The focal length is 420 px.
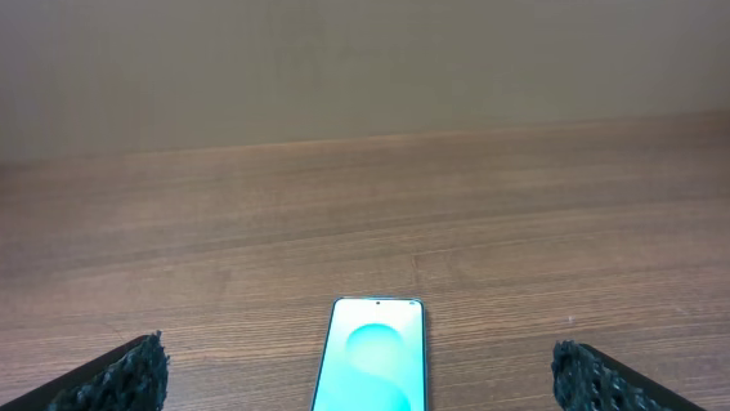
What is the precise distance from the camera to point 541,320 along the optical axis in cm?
30.6

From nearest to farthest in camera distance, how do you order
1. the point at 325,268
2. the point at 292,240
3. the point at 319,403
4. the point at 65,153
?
the point at 319,403 → the point at 325,268 → the point at 292,240 → the point at 65,153

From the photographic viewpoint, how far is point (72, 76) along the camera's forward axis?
20.81 inches

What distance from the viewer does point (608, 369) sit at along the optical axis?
81 millimetres

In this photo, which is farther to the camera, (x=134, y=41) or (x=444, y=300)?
(x=134, y=41)

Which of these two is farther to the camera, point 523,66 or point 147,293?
point 523,66

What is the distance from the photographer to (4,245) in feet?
1.35

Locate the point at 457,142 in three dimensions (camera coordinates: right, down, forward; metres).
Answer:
(0.128, -0.087, 0.579)

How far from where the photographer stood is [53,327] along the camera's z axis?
0.32m

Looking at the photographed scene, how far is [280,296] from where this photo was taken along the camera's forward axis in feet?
1.11

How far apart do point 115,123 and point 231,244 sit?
30.4 cm

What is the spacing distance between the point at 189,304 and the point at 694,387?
35.8 cm

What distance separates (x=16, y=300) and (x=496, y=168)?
0.50 m

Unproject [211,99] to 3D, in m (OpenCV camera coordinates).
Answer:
(-0.205, -0.141, 0.563)

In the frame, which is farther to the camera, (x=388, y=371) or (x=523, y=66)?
(x=523, y=66)

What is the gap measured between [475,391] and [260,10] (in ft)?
1.57

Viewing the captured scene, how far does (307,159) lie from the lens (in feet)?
1.81

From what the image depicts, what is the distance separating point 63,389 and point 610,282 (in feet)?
1.21

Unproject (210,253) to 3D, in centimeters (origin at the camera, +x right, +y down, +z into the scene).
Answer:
(-14.4, 4.5, 39.0)

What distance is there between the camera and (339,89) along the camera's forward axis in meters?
0.57

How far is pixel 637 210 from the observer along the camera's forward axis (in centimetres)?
42.4

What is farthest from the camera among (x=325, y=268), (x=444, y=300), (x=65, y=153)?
(x=65, y=153)

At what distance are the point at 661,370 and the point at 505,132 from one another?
40.0cm
